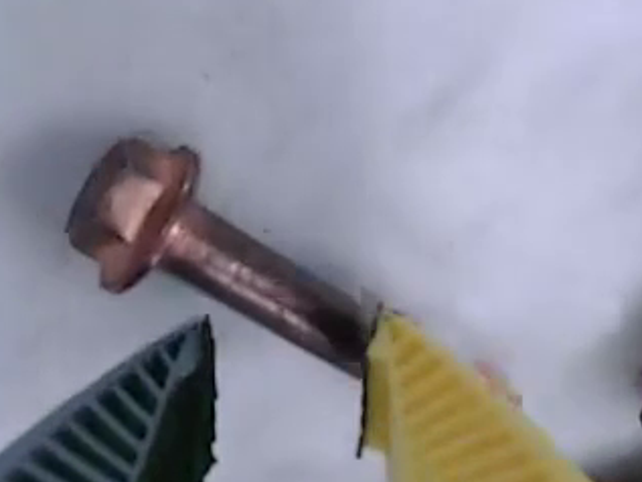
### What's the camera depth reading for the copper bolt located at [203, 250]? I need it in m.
About 0.136 m.

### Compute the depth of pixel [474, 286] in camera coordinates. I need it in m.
About 0.153 m.

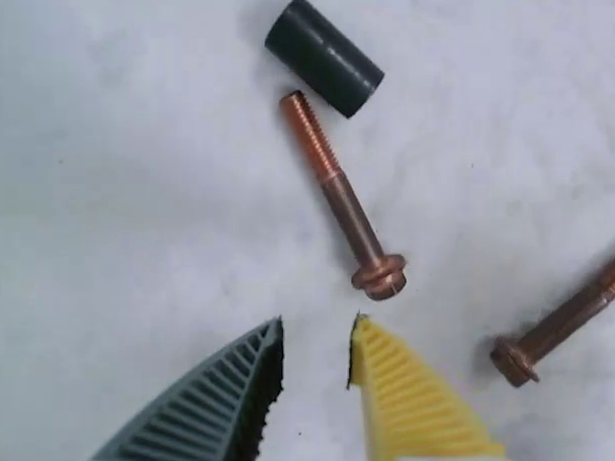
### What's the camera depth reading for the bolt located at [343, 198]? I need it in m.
About 0.156 m.

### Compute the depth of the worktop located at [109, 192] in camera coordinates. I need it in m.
About 0.164 m.

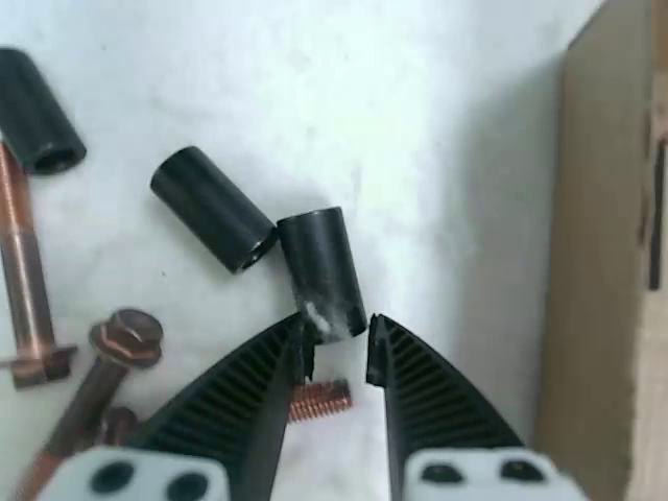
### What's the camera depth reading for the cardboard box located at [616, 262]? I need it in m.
About 0.126 m.

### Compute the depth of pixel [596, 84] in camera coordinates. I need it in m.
About 0.142 m.

